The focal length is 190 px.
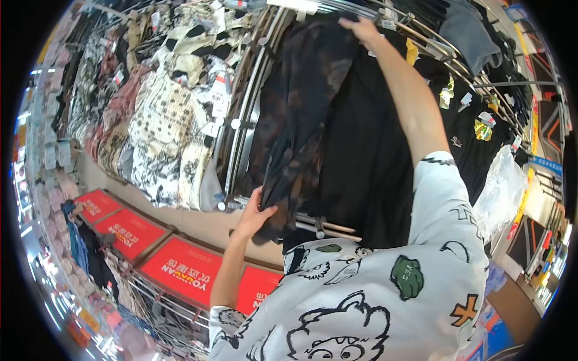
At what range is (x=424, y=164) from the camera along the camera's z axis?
0.679 feet

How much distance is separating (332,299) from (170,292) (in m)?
1.24

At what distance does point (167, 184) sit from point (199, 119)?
21.0 cm

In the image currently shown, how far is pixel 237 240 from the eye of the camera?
39.7cm

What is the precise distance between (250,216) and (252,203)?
0.117 feet

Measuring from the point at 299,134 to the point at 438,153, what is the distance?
33.3 cm

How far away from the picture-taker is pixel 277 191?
19.21 inches

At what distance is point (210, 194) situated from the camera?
48.1 centimetres

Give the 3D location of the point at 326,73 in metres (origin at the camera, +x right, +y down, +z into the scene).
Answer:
(0.076, -0.254, 0.401)

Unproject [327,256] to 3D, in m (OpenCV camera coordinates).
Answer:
(0.094, 0.226, 0.489)

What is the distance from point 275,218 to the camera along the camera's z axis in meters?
0.49

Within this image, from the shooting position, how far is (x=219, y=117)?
445 mm

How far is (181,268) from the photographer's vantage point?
106.8 cm

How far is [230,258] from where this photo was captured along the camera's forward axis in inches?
15.01

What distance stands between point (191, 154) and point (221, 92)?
197 mm

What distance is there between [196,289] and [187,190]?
957 millimetres

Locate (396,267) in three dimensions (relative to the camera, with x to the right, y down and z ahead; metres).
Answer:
(0.140, 0.124, 0.204)

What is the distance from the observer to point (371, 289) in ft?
0.62
